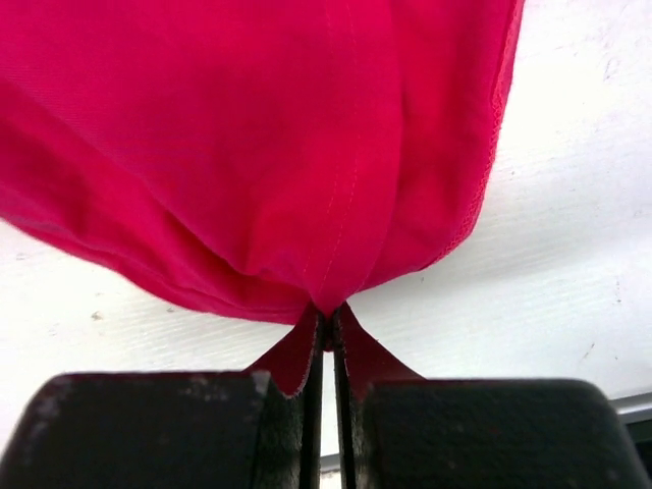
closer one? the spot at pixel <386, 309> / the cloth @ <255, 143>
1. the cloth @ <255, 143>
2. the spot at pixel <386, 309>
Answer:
1
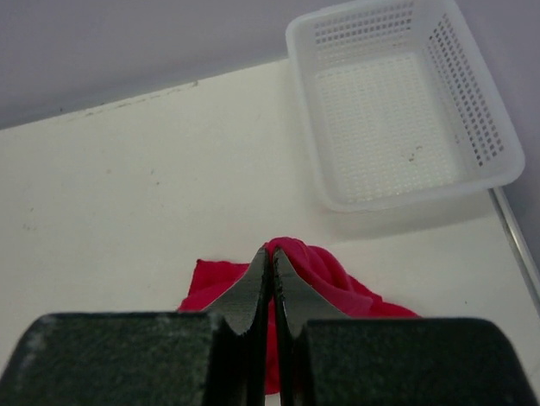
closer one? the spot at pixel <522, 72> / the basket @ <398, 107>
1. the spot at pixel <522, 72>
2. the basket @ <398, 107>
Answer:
1
